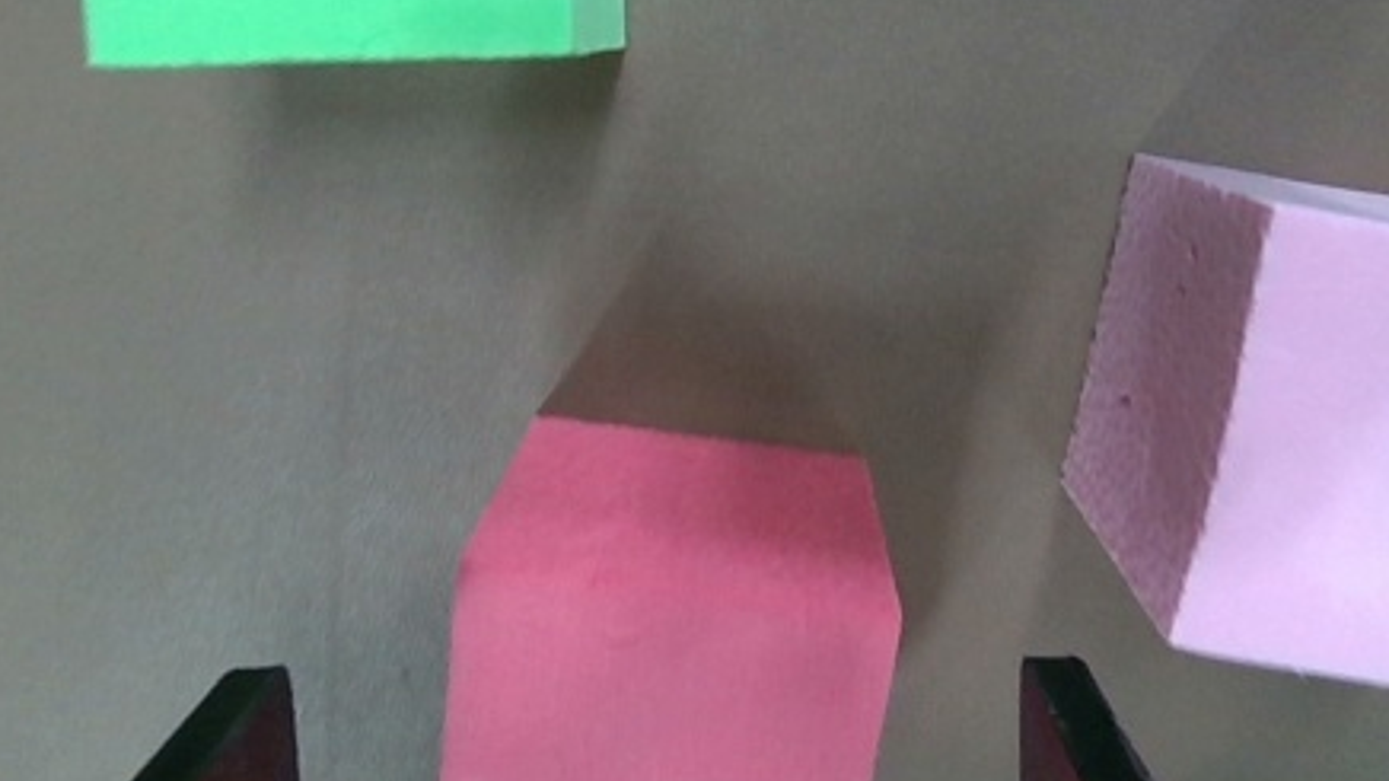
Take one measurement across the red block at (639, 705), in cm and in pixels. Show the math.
Physical span ≈ 5.6 cm
Opposite edges: (452, 683), (876, 734)
Span in the image = √((876 - 452)² + (734 - 683)²) = 427 px
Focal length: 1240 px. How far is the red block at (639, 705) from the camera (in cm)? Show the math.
Depth = focal length × physical span / span in the image = 1240 × 5.6 / 427 = 16.3 cm
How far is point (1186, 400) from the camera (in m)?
0.170
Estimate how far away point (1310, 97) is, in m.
0.205
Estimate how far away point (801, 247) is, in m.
0.211
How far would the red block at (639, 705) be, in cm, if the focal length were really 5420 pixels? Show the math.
Depth = focal length × physical span / span in the image = 5420 × 5.6 / 427 = 71.1 cm
